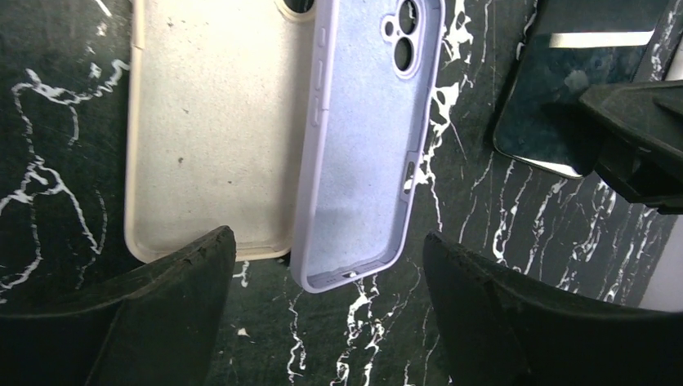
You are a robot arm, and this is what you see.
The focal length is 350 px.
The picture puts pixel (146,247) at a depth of 5.7 in.
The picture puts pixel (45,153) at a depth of 4.7 in.
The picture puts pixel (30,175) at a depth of 4.7 in.
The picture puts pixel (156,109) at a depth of 5.2 in.
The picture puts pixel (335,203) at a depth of 7.1 in.
